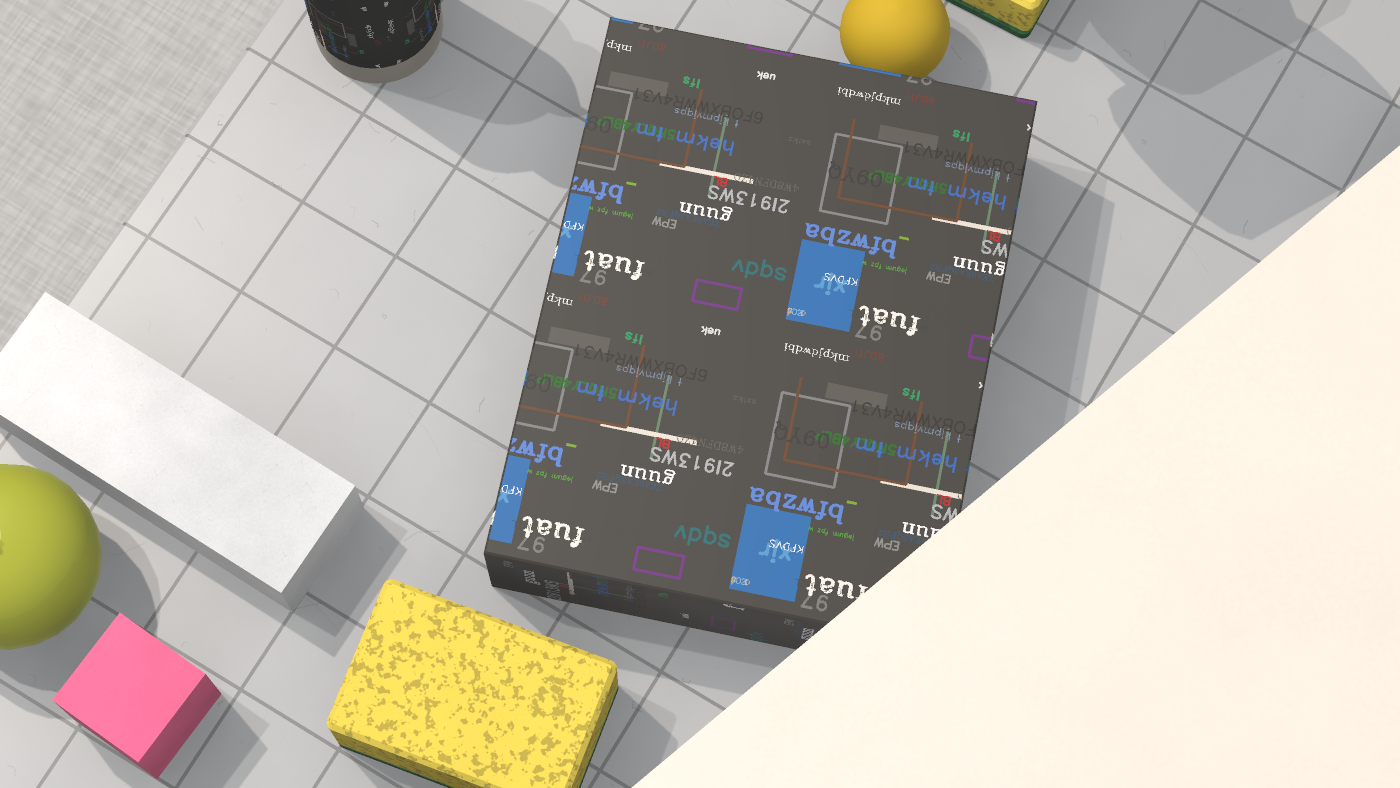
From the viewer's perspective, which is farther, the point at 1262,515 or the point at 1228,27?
the point at 1228,27

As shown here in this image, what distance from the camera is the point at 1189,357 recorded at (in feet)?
1.423

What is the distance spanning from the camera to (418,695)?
99.4cm

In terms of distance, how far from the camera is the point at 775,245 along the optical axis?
1.031 metres

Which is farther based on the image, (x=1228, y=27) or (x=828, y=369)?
(x=1228, y=27)

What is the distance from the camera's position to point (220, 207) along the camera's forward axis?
1090 millimetres

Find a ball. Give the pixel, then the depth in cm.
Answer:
(895, 35), 107.1 cm

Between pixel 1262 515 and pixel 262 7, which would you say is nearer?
pixel 1262 515

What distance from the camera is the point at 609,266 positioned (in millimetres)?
1027

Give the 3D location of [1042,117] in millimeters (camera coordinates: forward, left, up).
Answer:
(1105, -135, 109)

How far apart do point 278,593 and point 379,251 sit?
147 mm

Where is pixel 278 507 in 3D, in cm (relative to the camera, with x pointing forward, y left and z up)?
(102.1, 15.3, -4.1)

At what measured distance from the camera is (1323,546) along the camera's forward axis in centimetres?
42.5

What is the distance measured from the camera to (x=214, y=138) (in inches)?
43.22

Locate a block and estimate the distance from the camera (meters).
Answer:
(172, 452), 1.026 meters

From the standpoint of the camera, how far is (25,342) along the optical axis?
103.8cm

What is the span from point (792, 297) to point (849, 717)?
2.014 feet

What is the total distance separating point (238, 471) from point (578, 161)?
6.64 inches

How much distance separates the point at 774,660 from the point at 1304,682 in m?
0.628
